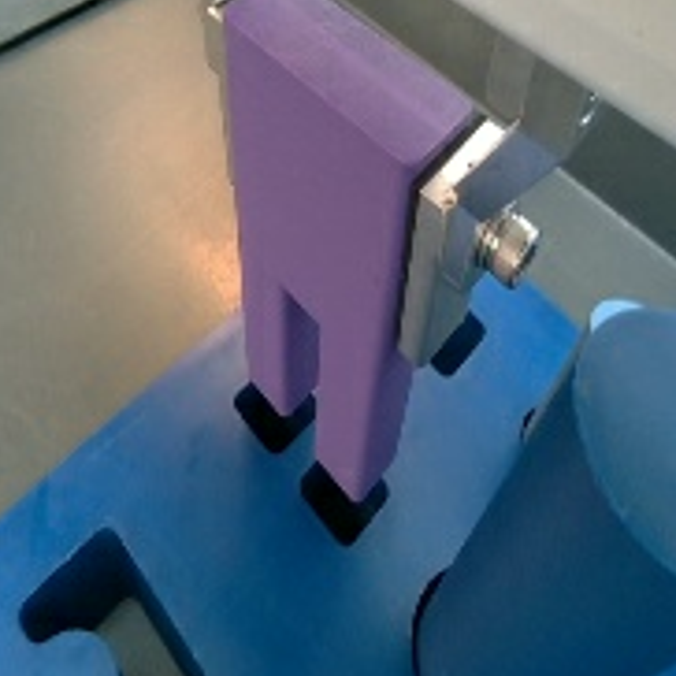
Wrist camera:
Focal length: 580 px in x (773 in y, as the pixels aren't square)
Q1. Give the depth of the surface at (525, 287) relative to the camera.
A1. 245 mm

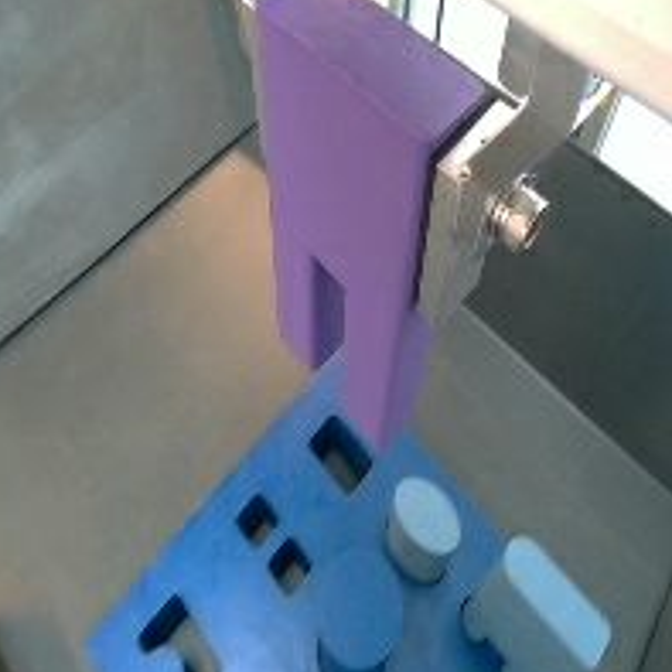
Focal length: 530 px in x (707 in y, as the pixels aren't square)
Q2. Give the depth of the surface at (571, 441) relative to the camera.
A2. 449 mm

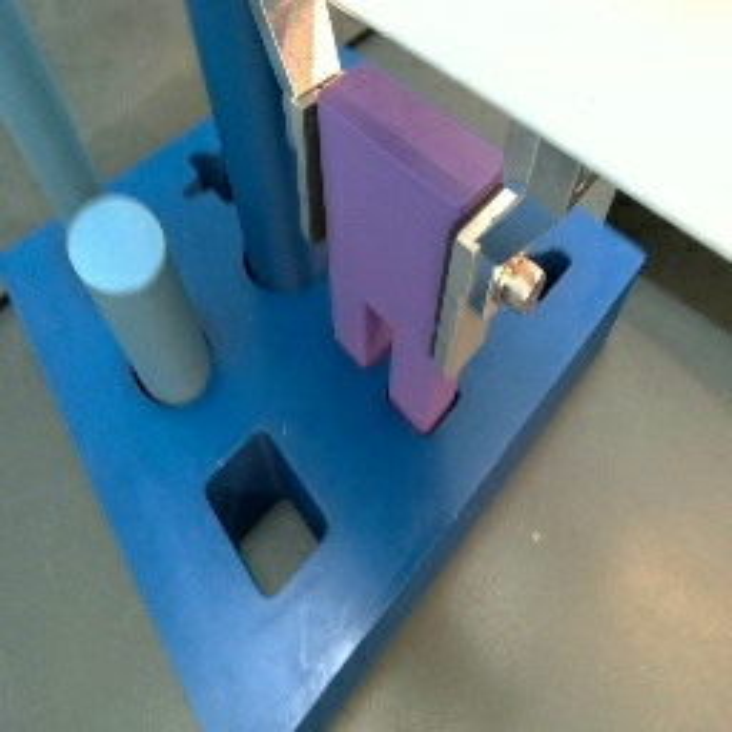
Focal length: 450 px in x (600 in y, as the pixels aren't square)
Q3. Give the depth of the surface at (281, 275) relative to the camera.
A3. 200 mm

